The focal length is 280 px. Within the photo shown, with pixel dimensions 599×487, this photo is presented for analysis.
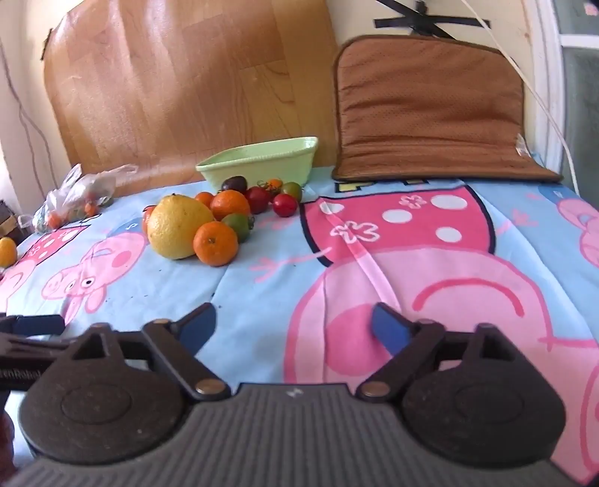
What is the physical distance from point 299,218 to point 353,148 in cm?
24.4

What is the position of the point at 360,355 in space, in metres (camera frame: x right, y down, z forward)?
(0.036, 0.060, 0.135)

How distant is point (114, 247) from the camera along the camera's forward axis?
30.8 cm

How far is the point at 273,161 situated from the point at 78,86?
1.987ft

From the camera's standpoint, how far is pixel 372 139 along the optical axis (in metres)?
0.45

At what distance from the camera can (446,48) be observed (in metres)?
0.34

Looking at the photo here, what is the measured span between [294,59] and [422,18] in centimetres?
24.4

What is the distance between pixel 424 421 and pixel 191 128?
582 mm

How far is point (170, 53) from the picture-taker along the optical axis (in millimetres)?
414

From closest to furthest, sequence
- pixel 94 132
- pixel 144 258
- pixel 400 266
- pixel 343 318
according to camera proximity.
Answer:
pixel 343 318 → pixel 400 266 → pixel 144 258 → pixel 94 132

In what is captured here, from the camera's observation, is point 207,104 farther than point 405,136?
Yes

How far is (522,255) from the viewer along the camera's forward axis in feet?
0.54

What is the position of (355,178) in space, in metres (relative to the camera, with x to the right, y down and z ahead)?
(0.081, -0.079, 0.346)

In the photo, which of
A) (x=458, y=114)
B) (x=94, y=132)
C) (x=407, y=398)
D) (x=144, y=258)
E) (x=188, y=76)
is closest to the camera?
(x=407, y=398)

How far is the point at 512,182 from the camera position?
27.6 centimetres

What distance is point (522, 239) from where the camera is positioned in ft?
0.58

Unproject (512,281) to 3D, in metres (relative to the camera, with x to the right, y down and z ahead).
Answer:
(0.152, 0.028, 0.148)

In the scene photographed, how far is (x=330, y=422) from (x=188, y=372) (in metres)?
0.04

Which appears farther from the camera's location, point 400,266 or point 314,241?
point 314,241

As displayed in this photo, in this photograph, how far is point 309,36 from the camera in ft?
1.23

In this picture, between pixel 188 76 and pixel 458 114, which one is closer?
pixel 458 114

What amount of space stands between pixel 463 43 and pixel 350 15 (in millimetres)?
204

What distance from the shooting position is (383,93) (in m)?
0.40
